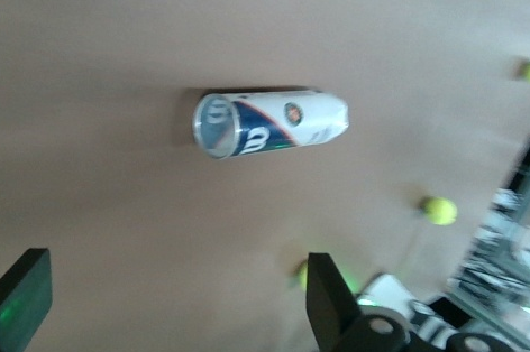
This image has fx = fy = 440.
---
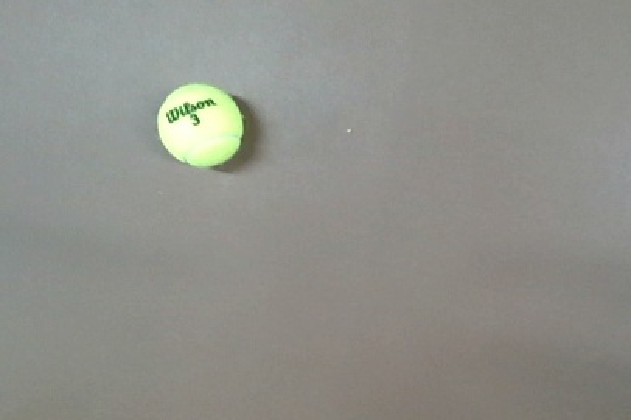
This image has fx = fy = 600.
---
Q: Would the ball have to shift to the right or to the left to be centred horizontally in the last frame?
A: right
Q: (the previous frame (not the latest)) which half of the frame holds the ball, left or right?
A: right
